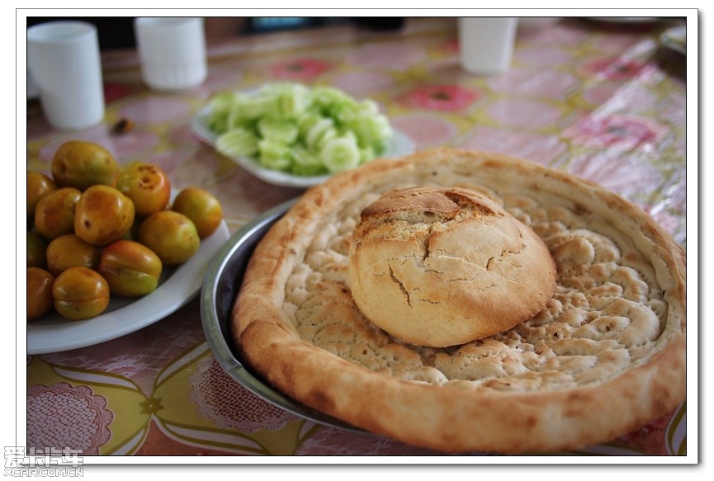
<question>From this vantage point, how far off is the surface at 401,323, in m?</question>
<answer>0.673 meters</answer>
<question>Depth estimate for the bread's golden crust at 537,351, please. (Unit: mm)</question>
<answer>664 millimeters</answer>
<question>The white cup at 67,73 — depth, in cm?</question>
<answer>99.1 centimeters</answer>
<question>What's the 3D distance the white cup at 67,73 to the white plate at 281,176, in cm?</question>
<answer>25.6 centimeters</answer>
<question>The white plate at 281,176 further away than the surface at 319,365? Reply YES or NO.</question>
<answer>YES</answer>
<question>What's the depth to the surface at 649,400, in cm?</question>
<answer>62.7 centimeters</answer>
